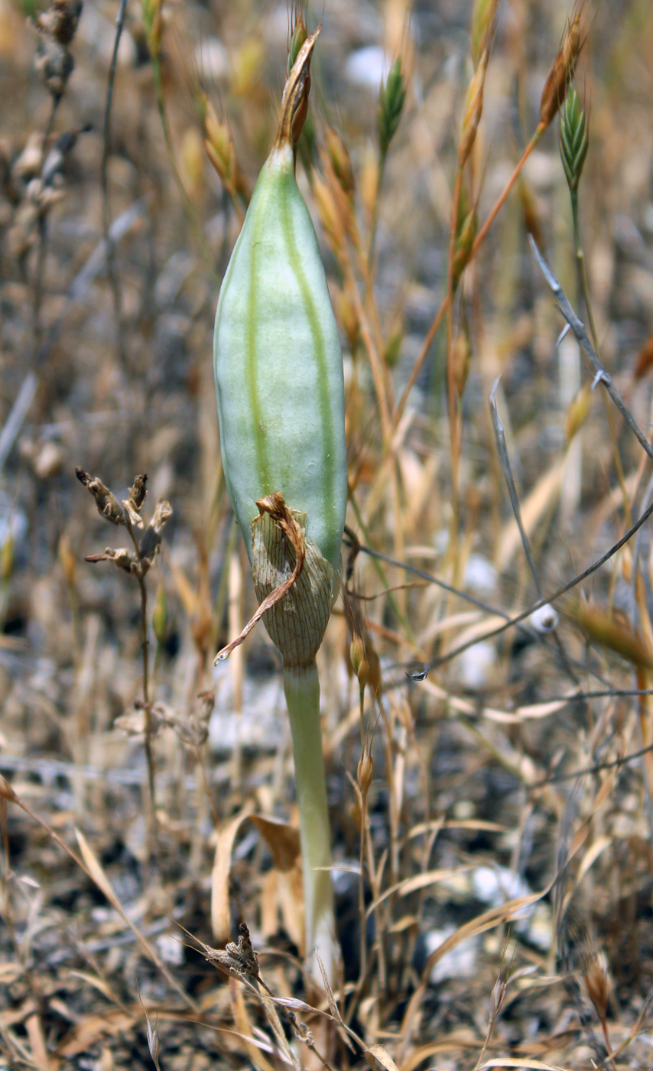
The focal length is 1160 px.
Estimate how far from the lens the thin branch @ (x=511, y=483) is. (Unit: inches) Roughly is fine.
5 inches
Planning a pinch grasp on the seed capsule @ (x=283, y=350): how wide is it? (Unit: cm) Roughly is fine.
1 centimeter
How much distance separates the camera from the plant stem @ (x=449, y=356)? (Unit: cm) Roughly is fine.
14 centimeters
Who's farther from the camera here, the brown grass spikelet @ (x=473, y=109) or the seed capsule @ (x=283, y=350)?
the brown grass spikelet
